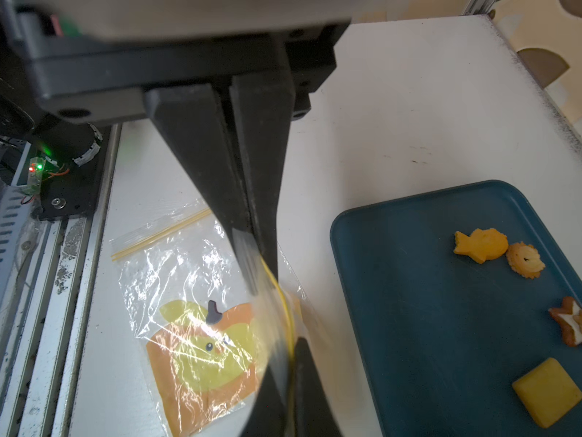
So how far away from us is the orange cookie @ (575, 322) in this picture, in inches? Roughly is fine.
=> About 10 inches
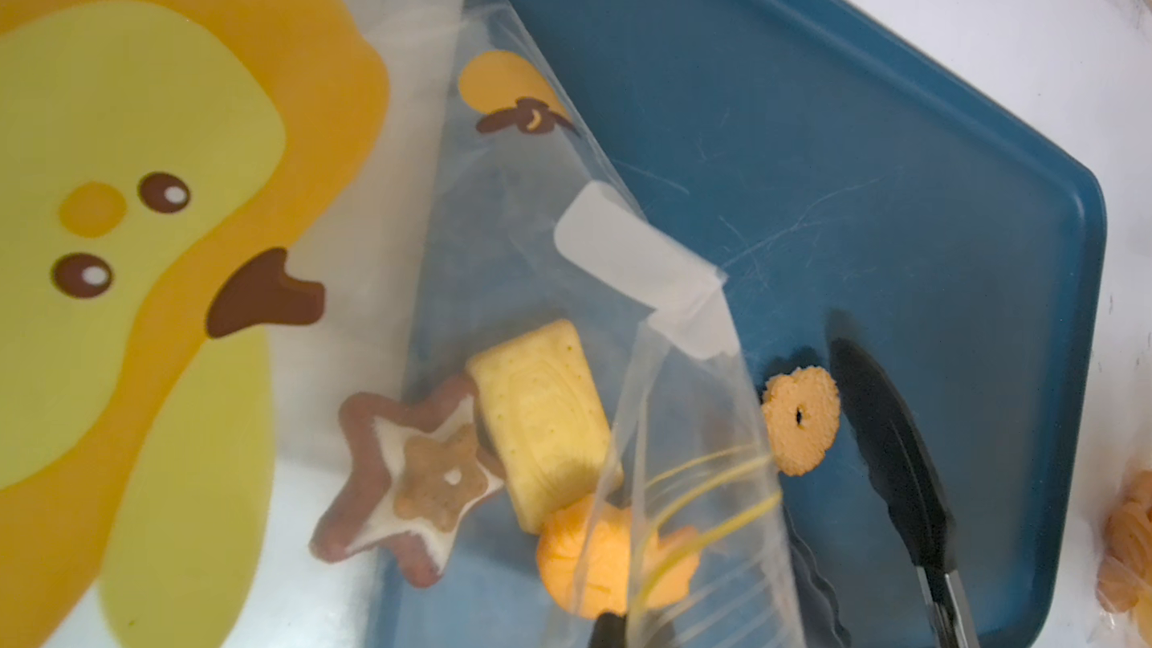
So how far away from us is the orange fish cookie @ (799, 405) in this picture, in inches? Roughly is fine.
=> About 9 inches
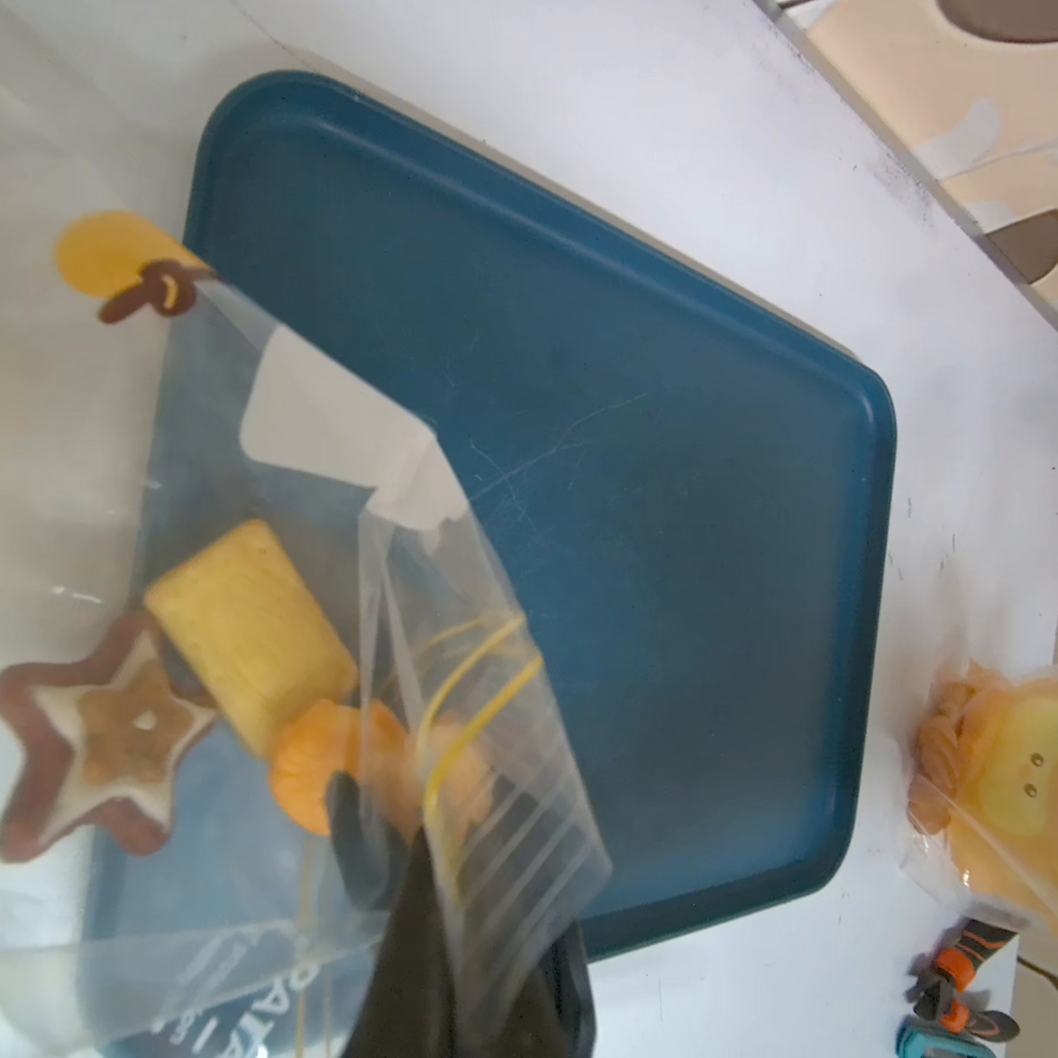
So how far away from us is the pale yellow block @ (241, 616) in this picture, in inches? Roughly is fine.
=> About 6 inches
